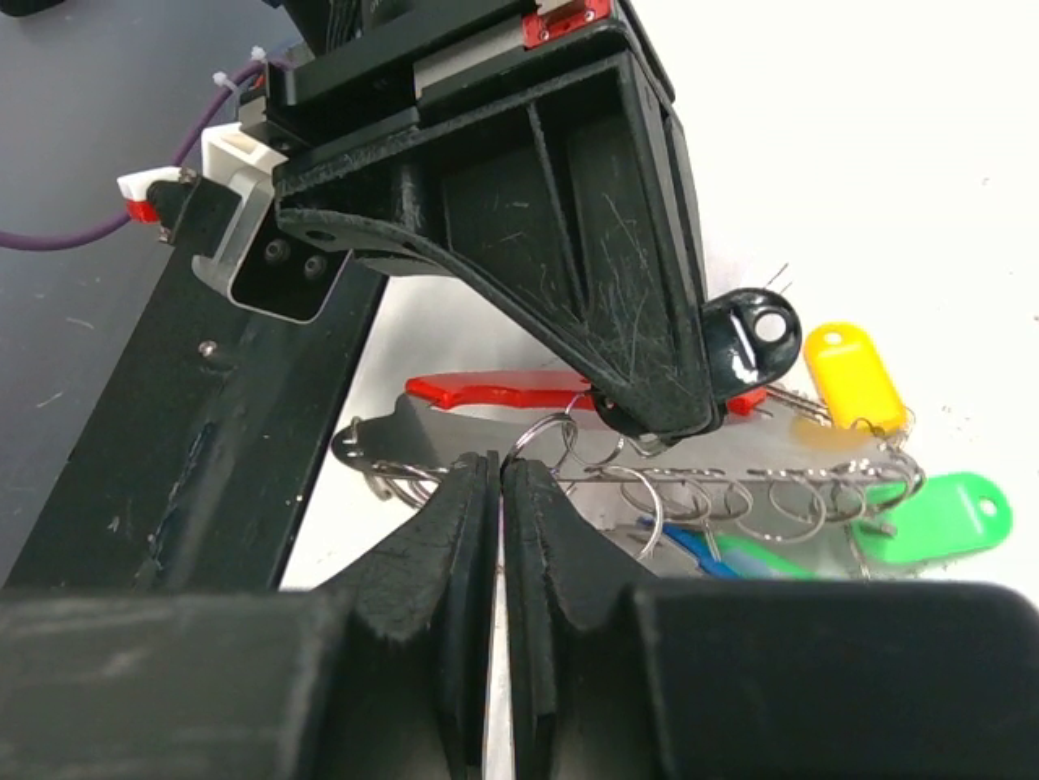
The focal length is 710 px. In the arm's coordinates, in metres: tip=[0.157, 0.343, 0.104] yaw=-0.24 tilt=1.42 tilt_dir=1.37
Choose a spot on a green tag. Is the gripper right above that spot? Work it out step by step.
Green tag: pixel (952, 520)
Where the gripper would land: (589, 592)
Gap right in the image ≈ 0.108 m
Gap up in the image ≈ 0.009 m
Image right, in the arm's axes = (cos(yaw), sin(yaw)) = (cos(-0.24), sin(-0.24)) = (0.971, -0.238)
Image up, in the arm's axes = (-sin(yaw), cos(yaw)) = (0.238, 0.971)
Move = gap right × image right + gap up × image up = 0.108 × (0.971, -0.238) + 0.009 × (0.238, 0.971) = (0.107, -0.017) m
Goal = tip + move = (0.157, 0.343) + (0.107, -0.017) = (0.264, 0.326) m
Distance to move = √(0.107² + (-0.017)²) = 0.108 m
Lined up (within 0.02 m)? 0.108 ≥ 0.02, so no
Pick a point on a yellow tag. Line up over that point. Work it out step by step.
Yellow tag: pixel (846, 366)
Where the gripper would land: (589, 592)
Gap right in the image ≈ 0.091 m
Gap up in the image ≈ 0.058 m
Image right, in the arm's axes = (cos(yaw), sin(yaw)) = (cos(-0.24), sin(-0.24)) = (0.971, -0.238)
Image up, in the arm's axes = (-sin(yaw), cos(yaw)) = (0.238, 0.971)
Move = gap right × image right + gap up × image up = 0.091 × (0.971, -0.238) + 0.058 × (0.238, 0.971) = (0.102, 0.035) m
Goal = tip + move = (0.157, 0.343) + (0.102, 0.035) = (0.259, 0.378) m
Distance to move = √(0.102² + 0.035²) = 0.108 m
Lined up before the move (within 0.02 m)? 0.108 ≥ 0.02, so no
